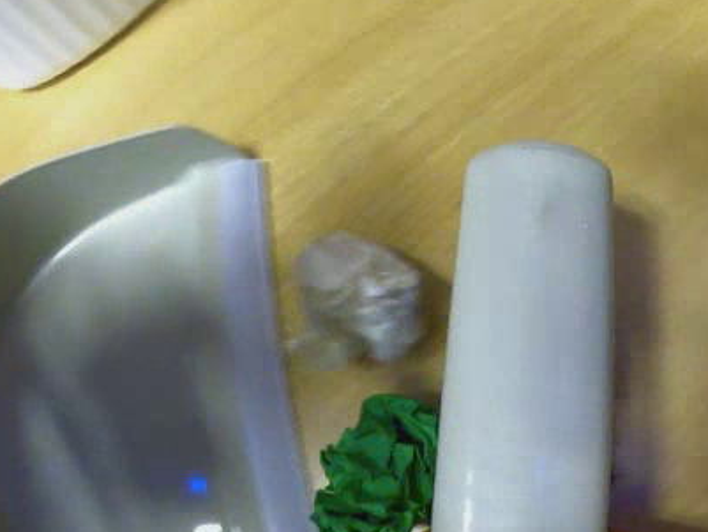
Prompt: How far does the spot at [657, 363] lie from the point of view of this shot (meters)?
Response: approximately 0.142 meters

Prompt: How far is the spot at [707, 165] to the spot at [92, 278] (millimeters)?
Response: approximately 250 millimeters

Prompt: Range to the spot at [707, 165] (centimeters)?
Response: approximately 15.7 centimeters

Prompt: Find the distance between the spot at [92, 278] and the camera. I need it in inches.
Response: approximately 9.2 inches

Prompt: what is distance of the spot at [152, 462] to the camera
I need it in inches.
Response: approximately 7.7 inches

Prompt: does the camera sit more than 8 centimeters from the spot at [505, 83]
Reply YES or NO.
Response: YES

